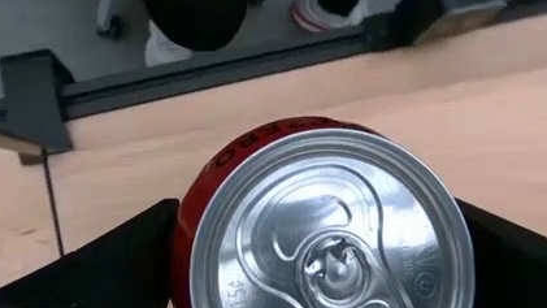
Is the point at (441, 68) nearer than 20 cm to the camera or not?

no

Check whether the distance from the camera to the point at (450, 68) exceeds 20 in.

no

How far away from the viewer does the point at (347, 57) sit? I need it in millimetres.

254

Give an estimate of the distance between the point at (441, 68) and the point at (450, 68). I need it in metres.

0.007

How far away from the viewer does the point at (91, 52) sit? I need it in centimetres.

82.9

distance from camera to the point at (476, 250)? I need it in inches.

3.6

